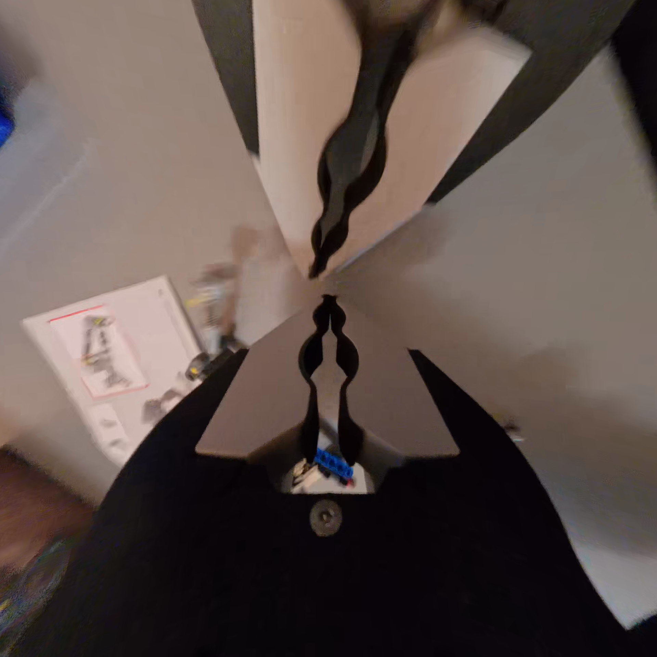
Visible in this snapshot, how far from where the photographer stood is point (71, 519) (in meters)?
0.22

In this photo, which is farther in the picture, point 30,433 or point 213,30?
point 30,433

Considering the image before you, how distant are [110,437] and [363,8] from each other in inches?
11.75

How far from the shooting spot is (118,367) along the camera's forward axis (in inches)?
7.82

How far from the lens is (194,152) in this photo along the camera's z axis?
0.498 ft

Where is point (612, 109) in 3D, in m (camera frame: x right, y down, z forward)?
(0.144, -0.111, 0.140)

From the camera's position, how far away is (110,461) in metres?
0.23

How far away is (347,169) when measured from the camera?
15.3 cm

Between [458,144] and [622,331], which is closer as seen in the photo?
[458,144]

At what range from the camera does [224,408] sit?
0.248 feet

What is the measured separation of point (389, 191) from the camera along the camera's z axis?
9.9 centimetres

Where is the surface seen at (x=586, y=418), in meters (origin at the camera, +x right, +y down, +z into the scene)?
(0.188, 0.066, 0.201)

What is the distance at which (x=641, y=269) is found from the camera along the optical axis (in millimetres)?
165

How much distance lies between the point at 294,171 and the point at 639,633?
20.28 inches

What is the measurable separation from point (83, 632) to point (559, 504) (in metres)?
0.32

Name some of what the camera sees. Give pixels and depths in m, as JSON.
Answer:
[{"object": "blue holed beam", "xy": [332, 462], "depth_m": 0.211}, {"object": "open instruction booklet", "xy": [106, 355], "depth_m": 0.196}]

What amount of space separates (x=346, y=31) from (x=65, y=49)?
168 mm

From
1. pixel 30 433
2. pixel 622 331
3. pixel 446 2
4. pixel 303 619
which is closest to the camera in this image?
pixel 303 619
